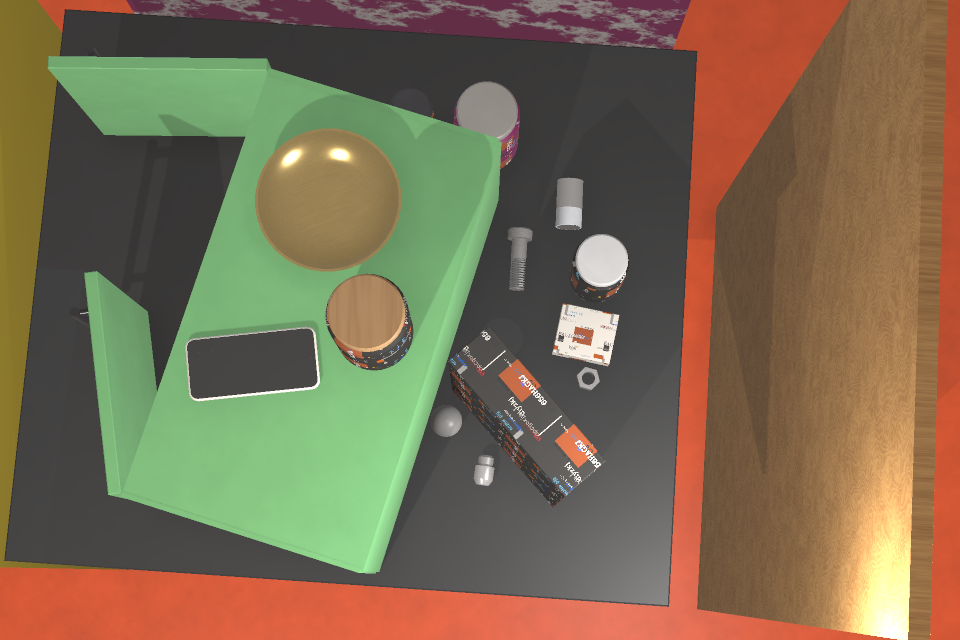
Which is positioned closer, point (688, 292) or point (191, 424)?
point (191, 424)

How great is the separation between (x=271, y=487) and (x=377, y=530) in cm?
12.4

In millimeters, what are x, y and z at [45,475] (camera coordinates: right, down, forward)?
(-544, 195, 2106)

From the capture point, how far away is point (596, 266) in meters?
2.028

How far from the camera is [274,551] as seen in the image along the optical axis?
2092 mm

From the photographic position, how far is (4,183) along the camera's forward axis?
2114mm

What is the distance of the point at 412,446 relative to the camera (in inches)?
77.72

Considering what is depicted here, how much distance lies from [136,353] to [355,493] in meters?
0.375

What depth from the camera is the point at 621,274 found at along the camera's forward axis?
202.7 cm

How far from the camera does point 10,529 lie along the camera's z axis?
6.877 feet

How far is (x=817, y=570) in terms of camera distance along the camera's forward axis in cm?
195.8

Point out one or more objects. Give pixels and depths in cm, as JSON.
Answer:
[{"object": "bolt", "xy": [518, 255], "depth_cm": 212.3}, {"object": "jar", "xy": [598, 268], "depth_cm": 202.8}]

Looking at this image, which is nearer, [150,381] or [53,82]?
[150,381]

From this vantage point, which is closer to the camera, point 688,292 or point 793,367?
point 793,367

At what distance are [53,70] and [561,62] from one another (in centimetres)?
65.8

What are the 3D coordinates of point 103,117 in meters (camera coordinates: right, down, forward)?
(-0.466, -0.251, 2.085)

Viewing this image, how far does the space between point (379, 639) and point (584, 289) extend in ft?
3.773

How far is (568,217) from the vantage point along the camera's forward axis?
83.56 inches
